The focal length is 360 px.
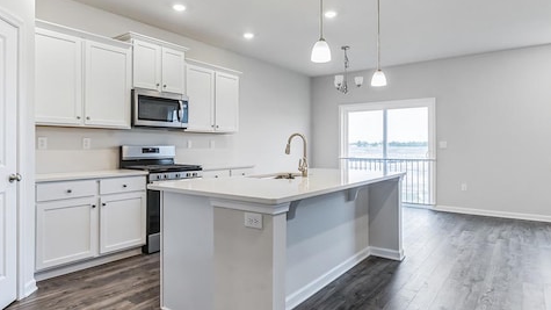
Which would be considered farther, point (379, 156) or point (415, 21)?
point (379, 156)

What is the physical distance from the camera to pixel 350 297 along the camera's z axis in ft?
8.80

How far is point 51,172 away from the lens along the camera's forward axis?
340 cm

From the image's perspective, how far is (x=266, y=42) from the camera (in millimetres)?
5153

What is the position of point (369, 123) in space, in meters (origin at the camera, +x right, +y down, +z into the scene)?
(1.85, -0.62, 7.11)

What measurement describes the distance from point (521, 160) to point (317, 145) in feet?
11.8

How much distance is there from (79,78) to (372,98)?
515cm

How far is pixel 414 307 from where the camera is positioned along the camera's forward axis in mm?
2534

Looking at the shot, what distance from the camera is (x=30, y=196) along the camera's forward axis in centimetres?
270

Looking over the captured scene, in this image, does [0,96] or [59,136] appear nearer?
[0,96]

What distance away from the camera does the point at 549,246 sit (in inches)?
156

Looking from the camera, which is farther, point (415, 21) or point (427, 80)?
point (427, 80)

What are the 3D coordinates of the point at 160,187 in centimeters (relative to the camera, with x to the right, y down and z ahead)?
(-73, 20, 227)

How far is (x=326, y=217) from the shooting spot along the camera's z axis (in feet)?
9.58

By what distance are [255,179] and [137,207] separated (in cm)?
149

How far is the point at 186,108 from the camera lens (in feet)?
14.5

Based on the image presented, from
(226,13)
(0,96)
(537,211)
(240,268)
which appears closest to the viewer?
(240,268)

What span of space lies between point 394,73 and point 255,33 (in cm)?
310

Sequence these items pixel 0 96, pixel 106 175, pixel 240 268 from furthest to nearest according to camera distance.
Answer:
pixel 106 175 → pixel 0 96 → pixel 240 268

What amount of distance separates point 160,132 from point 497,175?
5.08 m

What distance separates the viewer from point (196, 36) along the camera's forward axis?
485cm

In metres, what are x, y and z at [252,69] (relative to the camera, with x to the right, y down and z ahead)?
(-0.39, -1.45, 6.04)

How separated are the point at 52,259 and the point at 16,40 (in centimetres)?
174
